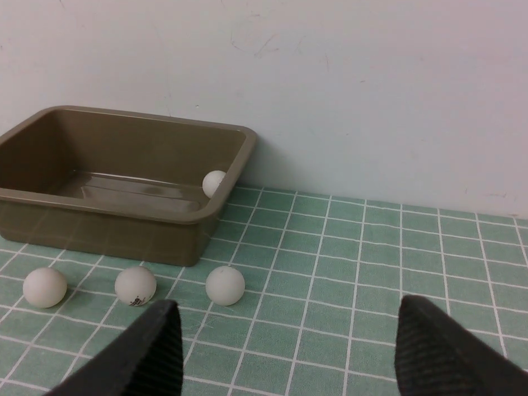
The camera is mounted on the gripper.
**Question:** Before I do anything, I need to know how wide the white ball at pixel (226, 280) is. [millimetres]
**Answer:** That'd be about 39 millimetres.

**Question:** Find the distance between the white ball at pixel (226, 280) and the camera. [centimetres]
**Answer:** I'd say 50.6 centimetres.

